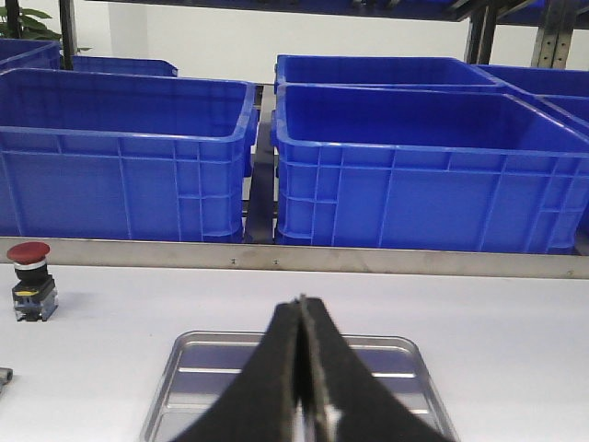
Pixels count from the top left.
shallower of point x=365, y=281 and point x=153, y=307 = point x=153, y=307
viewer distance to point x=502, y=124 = 82.4 cm
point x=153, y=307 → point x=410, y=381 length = 28.6 cm
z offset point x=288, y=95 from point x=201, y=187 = 24.5 cm
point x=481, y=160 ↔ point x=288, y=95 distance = 37.8 cm
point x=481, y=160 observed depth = 56.2 cm
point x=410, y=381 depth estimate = 41.3 cm
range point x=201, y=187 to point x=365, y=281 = 24.5 cm
